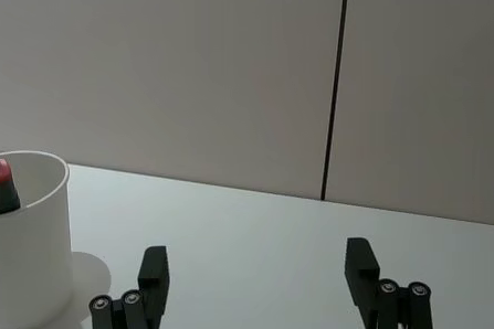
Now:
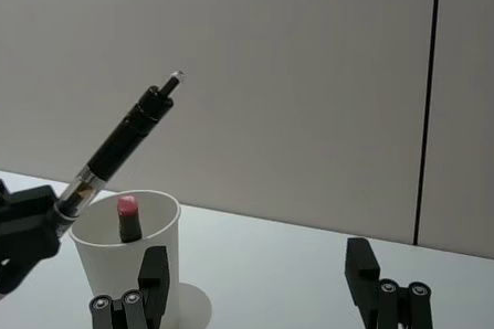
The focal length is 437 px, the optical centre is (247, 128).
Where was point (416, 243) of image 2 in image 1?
[323, 198]
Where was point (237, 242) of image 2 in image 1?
[140, 204]
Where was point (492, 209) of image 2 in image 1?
[395, 162]
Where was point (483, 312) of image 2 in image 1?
[384, 262]
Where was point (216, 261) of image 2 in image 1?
[116, 225]
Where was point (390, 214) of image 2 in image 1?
[299, 170]
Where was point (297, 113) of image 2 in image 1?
[205, 65]
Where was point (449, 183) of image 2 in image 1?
[356, 138]
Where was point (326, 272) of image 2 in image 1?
[234, 231]
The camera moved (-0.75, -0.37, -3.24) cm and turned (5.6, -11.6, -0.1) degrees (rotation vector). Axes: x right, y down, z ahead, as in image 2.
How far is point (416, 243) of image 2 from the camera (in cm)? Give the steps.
Same point in image 1: (323, 198)
Lens distortion: small
Without the rotation = (323, 198) rotated by (-5.6, 11.6, 0.1) degrees = (422, 249)
Shift in x = 422 - 416 = 6 px, too small to triangulate
Depth by eye ≈ 48.7 cm
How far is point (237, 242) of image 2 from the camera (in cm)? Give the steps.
Same point in image 1: (140, 204)
Lens distortion: small
Without the rotation = (140, 204) rotated by (-5.6, 11.6, 0.1) degrees = (229, 246)
Shift in x = 229 - 237 = -8 px, too small to triangulate
Depth by eye ≈ 51.0 cm
